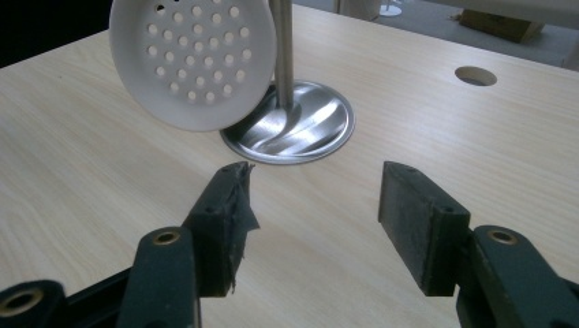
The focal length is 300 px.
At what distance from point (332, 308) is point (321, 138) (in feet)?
0.51

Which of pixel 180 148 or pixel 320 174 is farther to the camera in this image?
pixel 180 148

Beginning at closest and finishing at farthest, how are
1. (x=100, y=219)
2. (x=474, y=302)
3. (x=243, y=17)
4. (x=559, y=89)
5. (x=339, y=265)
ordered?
1. (x=474, y=302)
2. (x=243, y=17)
3. (x=339, y=265)
4. (x=100, y=219)
5. (x=559, y=89)

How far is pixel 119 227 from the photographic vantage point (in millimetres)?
237

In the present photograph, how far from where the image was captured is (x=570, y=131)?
0.30m

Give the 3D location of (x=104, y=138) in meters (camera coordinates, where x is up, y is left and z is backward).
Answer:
(0.026, 0.195, -0.312)

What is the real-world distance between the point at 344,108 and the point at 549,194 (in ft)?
0.64

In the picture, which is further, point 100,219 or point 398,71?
point 398,71

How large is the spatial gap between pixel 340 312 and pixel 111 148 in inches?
10.47

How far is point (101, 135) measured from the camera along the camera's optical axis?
0.32m

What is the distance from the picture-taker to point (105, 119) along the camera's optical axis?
1.096 feet

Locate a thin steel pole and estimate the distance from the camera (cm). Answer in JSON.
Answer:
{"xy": [284, 55], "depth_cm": 26.9}

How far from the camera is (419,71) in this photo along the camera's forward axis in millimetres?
385

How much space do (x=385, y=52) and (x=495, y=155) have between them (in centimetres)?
21.7

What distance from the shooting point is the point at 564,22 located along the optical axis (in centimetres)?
117.9

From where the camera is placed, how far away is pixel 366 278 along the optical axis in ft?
0.67

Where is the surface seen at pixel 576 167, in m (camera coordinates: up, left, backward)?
(-0.003, -0.259, -0.265)

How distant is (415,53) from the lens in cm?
42.0
